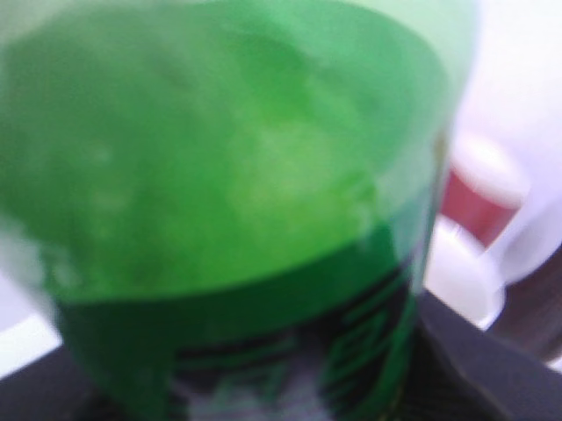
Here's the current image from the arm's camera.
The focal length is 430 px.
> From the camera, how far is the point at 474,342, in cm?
~7.6 cm
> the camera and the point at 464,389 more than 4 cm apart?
yes
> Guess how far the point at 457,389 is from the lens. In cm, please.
~6.1 cm
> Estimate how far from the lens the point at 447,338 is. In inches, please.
~3.0 in
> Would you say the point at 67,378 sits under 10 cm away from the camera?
yes
